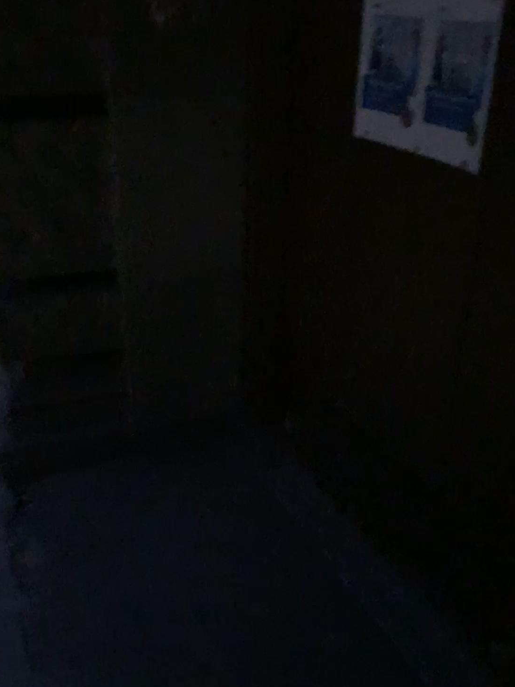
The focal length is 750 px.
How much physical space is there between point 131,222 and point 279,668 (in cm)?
126

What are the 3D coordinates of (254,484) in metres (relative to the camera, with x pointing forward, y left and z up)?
(2.38, 0.01, -0.45)

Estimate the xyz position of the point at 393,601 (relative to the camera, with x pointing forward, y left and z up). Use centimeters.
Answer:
(191, -34, -66)

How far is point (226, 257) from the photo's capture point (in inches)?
91.3

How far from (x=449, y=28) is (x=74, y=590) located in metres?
1.59

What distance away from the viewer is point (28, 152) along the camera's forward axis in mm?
2061

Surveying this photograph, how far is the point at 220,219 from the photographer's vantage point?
2250 millimetres

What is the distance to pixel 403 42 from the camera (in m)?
1.57

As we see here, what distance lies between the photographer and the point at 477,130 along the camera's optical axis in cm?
139

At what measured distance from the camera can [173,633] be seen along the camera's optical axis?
1.83 m

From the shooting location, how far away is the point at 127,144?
207cm

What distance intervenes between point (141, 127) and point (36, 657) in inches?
54.6

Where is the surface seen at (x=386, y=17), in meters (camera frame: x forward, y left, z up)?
(1.62, -0.27, 0.70)

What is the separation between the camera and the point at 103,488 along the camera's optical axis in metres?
2.36

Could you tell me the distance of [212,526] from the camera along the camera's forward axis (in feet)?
7.21

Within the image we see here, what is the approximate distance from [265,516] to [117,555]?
0.45 metres
